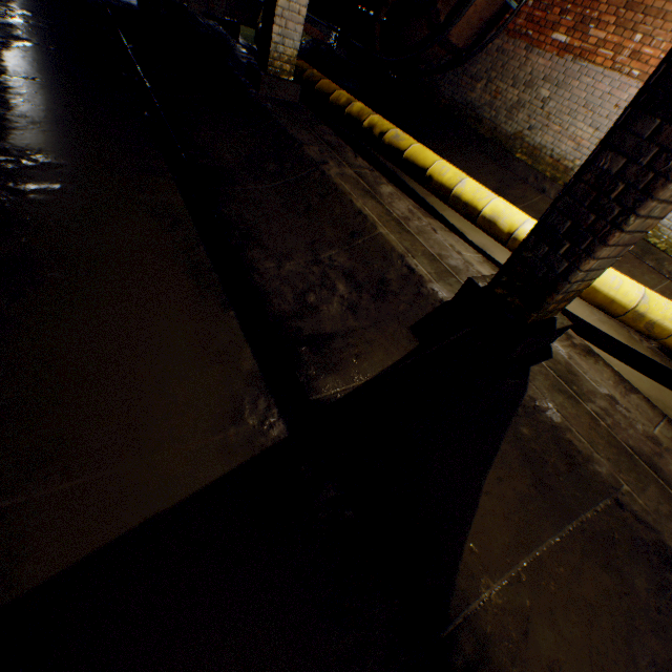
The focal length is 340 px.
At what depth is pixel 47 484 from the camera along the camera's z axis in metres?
1.47

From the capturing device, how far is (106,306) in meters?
2.19

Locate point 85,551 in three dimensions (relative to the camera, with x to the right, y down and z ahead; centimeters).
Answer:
(-102, 88, 137)

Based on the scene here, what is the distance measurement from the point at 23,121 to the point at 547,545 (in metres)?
5.52

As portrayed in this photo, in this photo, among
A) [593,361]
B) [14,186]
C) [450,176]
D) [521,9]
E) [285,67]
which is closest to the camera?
[14,186]

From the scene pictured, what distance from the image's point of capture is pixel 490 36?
22.7 ft

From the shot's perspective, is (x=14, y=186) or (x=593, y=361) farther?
(x=593, y=361)

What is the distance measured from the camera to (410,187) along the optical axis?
5328 mm

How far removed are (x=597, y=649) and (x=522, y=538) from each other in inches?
19.2

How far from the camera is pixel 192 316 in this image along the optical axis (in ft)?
7.73

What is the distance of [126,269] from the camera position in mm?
2453

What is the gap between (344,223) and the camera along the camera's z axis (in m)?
3.24

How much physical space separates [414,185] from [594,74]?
3483mm

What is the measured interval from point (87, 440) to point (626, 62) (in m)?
8.39

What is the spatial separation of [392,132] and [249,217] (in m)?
3.05

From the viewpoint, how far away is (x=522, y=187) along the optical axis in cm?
661

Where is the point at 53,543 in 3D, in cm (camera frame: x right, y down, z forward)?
(-114, 83, 135)

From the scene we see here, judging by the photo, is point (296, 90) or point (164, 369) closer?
point (164, 369)

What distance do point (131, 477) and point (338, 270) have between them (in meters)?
2.06

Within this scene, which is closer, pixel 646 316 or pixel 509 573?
pixel 509 573

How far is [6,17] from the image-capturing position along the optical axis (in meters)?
5.05

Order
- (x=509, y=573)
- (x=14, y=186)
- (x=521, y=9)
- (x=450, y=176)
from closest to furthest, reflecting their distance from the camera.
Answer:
(x=509, y=573) < (x=14, y=186) < (x=450, y=176) < (x=521, y=9)

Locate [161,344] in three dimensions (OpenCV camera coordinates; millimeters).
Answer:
(-1105, 56, 2123)
